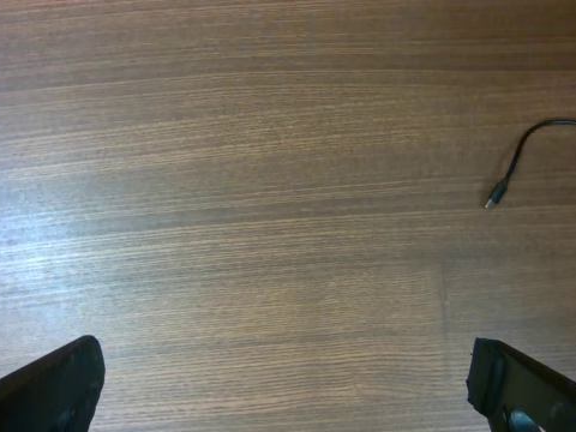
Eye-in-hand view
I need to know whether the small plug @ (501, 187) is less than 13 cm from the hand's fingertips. Nope.
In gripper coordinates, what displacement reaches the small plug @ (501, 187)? Right: 17.2 cm, down: 4.2 cm and forward: 23.2 cm.
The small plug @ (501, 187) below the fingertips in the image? Nope.
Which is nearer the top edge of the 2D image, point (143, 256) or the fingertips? Point (143, 256).
